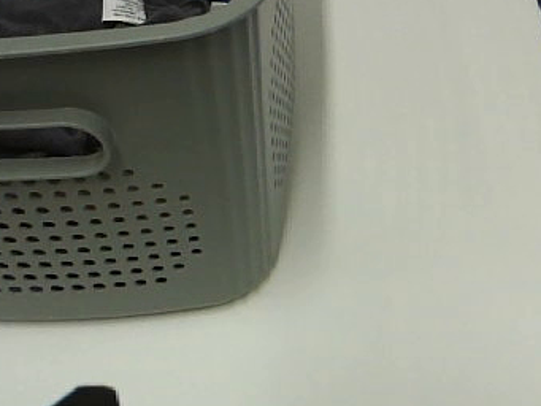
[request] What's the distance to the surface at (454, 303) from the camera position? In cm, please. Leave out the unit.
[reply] 42.9
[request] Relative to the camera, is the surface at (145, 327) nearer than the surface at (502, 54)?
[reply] yes
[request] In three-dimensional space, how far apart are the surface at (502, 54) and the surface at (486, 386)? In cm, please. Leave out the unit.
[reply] 28.4
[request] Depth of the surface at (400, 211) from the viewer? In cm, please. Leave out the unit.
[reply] 47.8
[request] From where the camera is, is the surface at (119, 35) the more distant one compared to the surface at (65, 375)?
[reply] no
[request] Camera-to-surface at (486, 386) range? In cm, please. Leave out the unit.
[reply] 39.2
